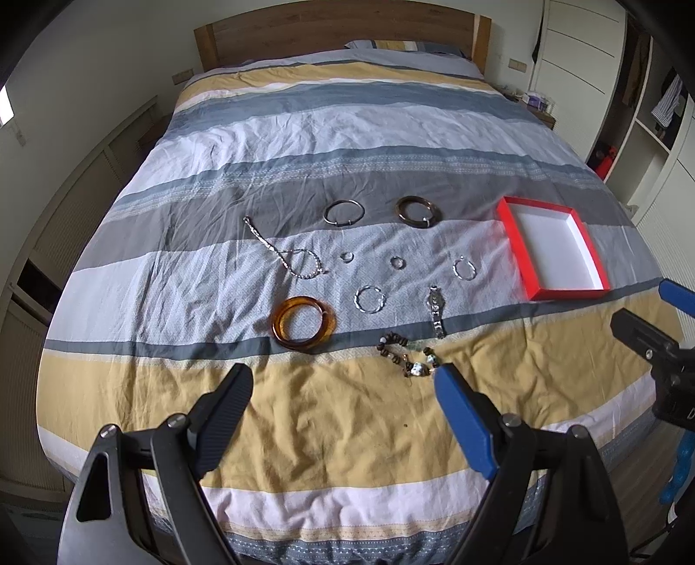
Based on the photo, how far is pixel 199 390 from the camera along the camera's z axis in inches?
11.84

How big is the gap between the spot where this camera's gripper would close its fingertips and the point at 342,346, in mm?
203

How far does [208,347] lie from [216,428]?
290mm

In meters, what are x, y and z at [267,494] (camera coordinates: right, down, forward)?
(-0.090, 0.235, 0.237)

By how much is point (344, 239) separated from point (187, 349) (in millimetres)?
291

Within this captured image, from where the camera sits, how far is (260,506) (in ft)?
0.748

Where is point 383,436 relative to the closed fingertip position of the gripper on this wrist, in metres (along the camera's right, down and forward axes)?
(0.044, 0.125, 0.135)

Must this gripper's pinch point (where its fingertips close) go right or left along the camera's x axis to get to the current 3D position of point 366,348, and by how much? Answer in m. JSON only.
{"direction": "right", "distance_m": 0.028}

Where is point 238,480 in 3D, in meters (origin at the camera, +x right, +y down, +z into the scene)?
(-0.128, 0.227, 0.245)

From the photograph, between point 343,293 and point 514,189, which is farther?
point 514,189

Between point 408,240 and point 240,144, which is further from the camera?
point 240,144

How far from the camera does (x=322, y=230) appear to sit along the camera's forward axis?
0.431 metres

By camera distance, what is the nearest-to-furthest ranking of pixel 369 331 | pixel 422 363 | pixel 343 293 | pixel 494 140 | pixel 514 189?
pixel 422 363 < pixel 369 331 < pixel 343 293 < pixel 514 189 < pixel 494 140

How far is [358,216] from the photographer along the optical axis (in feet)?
1.464

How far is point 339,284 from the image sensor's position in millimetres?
376

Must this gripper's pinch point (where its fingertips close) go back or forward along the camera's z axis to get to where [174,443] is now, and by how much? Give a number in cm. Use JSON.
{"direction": "back", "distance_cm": 7.1}

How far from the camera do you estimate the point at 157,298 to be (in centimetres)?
36.7

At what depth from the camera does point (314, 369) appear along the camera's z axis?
12.38 inches

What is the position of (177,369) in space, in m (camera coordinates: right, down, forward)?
(-0.236, 0.107, 0.312)

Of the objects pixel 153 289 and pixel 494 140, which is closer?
pixel 153 289

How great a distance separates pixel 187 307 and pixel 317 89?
39.41 inches

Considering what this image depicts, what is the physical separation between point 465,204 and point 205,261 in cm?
48.5

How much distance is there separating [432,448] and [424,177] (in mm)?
488

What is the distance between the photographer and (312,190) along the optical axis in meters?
0.489

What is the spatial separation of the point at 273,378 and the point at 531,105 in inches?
86.14

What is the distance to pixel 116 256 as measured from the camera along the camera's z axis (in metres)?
0.423

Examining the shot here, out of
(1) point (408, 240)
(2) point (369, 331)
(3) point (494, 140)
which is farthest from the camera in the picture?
(3) point (494, 140)
